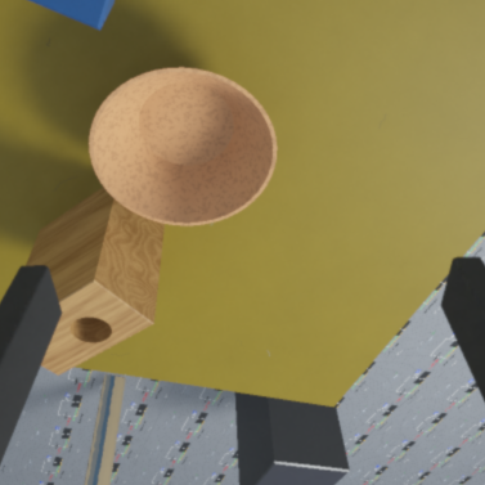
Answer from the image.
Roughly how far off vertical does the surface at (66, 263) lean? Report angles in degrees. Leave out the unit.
0
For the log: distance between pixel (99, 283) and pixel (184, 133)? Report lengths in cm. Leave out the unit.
9
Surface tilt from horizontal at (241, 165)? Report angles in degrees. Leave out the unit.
57
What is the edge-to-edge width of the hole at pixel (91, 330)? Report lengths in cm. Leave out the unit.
2
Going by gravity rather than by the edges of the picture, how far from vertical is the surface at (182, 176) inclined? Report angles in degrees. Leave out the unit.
34
